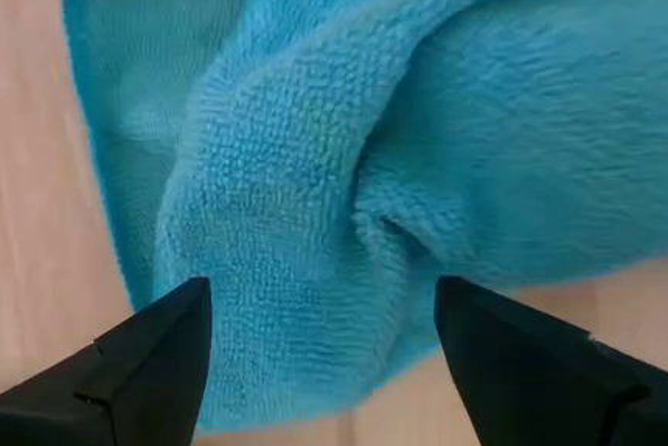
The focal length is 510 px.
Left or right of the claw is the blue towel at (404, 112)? right
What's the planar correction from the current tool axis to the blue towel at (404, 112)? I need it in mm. It's 16 mm right and 41 mm up in the gripper's frame.
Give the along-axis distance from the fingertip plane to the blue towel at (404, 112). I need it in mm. Roughly 5 mm ahead of the tips.
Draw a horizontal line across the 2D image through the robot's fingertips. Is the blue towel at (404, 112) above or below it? In the 2D image, the blue towel at (404, 112) is above the robot's fingertips.
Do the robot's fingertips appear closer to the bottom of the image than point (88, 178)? Yes.
